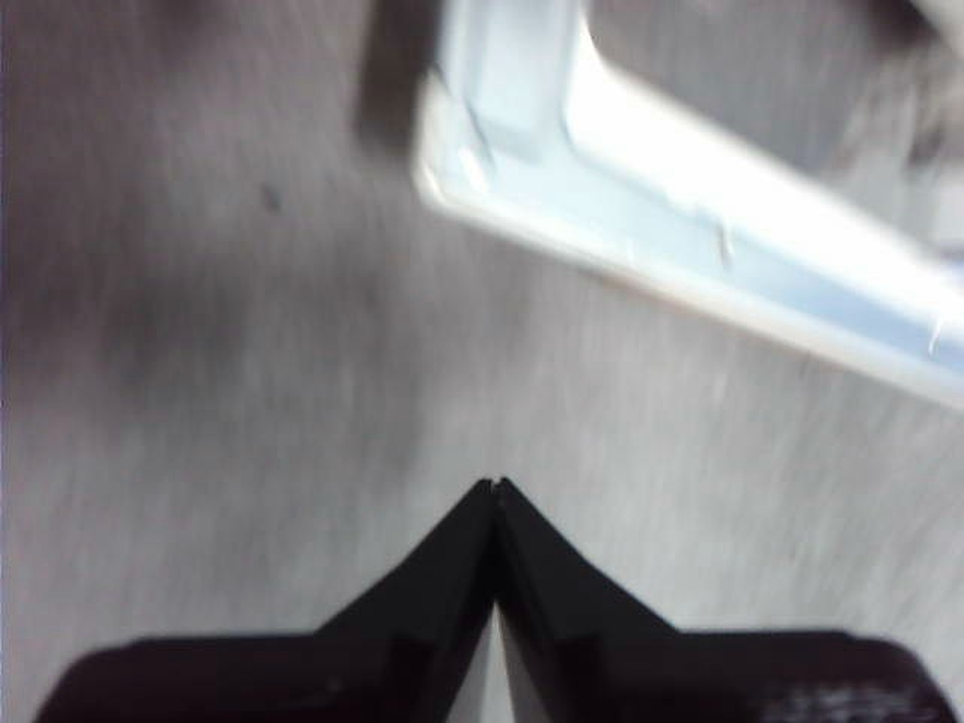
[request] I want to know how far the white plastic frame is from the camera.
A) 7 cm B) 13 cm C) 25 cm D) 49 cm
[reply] B)
